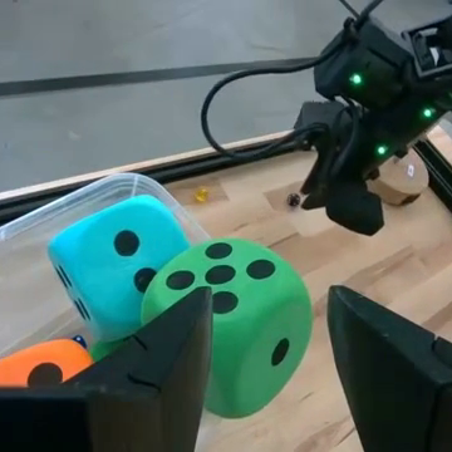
How far do I need to slide sideways to line up with the teal die located at 114,263, in cm? left: 8.9
Tell me the up/down offset of the orange die located at 38,368 relative to the end effector's line of sight in the wrist image. (in cm) down: 9.0
Does the bright green die located at 232,319 lie on the left-hand or right-hand side of the gripper? left
Along the approach axis only, how far from the fingertips to the bright green die located at 232,319, in cm? Digits only. 8.2
how far ahead of the gripper tips is the orange die located at 38,368 along its axis
(in cm) Digits only. 8.3
